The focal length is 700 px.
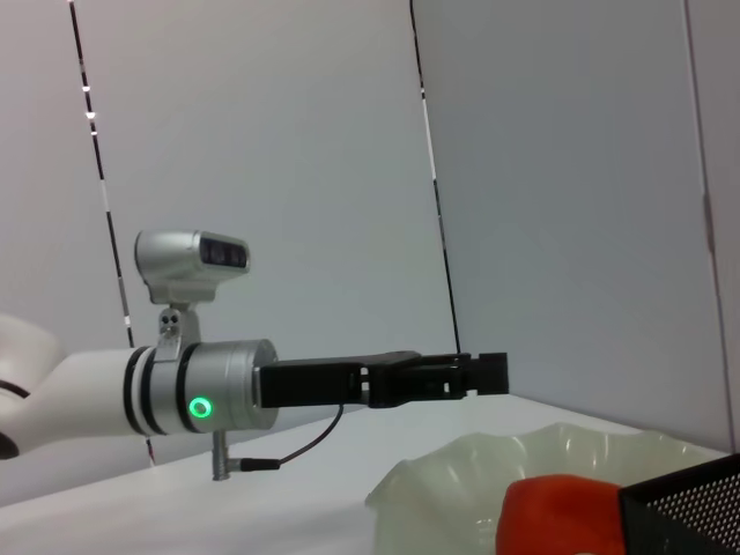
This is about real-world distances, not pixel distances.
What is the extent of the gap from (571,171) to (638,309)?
0.15m

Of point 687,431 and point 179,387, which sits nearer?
point 179,387

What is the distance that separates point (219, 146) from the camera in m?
0.83

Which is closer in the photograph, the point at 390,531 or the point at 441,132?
the point at 390,531

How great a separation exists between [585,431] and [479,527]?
0.11 m

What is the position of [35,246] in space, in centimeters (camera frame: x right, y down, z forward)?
(-37.0, -3.5, 76.4)

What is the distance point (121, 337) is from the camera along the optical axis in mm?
803

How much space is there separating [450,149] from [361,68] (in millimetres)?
154

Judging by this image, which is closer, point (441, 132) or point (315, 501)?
point (315, 501)

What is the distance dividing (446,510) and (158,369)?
0.22 metres

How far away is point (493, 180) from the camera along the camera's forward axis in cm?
82.1

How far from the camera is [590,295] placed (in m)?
0.71

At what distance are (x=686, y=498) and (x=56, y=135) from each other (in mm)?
720

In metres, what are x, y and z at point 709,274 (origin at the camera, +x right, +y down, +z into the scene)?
(0.271, -0.004, 0.578)

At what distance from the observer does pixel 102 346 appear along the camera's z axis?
2.611ft

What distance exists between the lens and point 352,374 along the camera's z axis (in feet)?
1.45

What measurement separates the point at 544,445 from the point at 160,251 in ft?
1.01

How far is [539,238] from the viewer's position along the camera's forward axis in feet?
2.51

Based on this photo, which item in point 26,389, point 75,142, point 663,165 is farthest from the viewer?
point 75,142

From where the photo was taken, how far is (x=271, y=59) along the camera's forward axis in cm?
85.4

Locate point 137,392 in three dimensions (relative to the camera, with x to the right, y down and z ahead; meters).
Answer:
(-0.153, 0.072, 0.449)

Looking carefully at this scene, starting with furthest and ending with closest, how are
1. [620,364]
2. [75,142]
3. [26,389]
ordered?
[75,142], [620,364], [26,389]

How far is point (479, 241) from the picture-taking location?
867 mm
